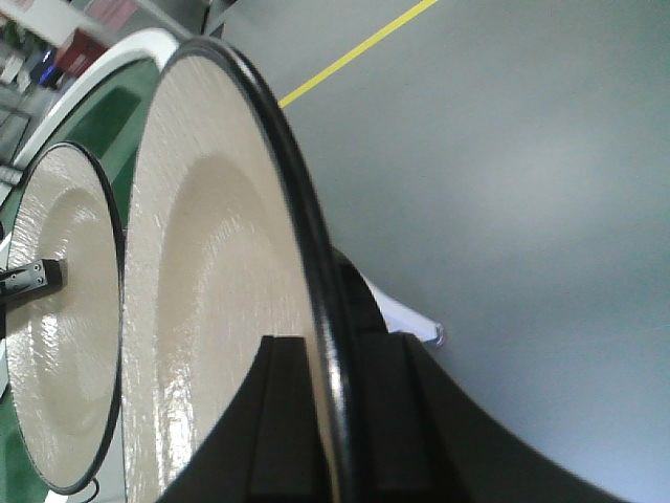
Depth-wise, of the surface at (604, 402) and the surface at (104, 254), the nearer is the surface at (104, 254).
Depth-wise, of the surface at (581, 436) and the surface at (527, 163), the nearer is the surface at (581, 436).
Depth-wise, of the surface at (424, 452) and the surface at (622, 402), the nearer is the surface at (424, 452).
Going straight from the surface at (104, 254) to the surface at (604, 402) covers 1031 millimetres.
